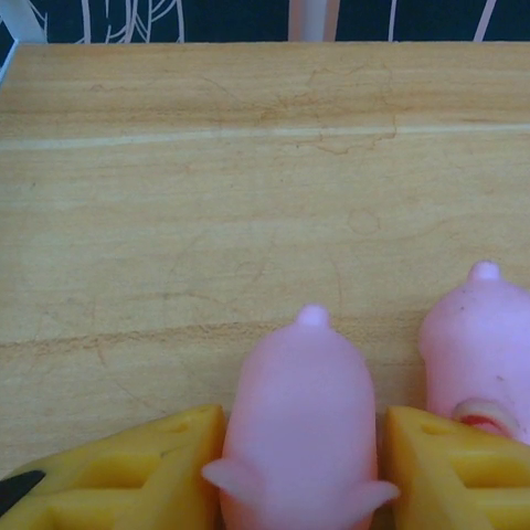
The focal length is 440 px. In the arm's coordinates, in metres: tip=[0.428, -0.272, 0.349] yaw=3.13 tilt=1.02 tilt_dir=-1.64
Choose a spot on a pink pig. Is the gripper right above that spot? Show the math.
Pink pig: at (300, 387)
Where the gripper would land: (304, 426)
Offset right in the image ~ -0.003 m
Offset up in the image ~ 0.003 m
Image right, in the arm's axes = (cos(yaw), sin(yaw)) = (cos(3.13), sin(3.13)) = (-1.000, 0.012)
Image up, in the arm's axes = (-sin(yaw), cos(yaw)) = (-0.012, -1.000)
Move = offset right * image right + offset up * image up = -0.003 * (-1.000, 0.012) + 0.003 * (-0.012, -1.000) = (0.003, -0.003) m
Goal = tip + move = (0.428, -0.272) + (0.003, -0.003) = (0.431, -0.275) m
Length of the move = sqrt(0.003**2 + (-0.003)**2) = 0.004 m
Lined up (within 0.02 m)? 0.004 < 0.02, so yes
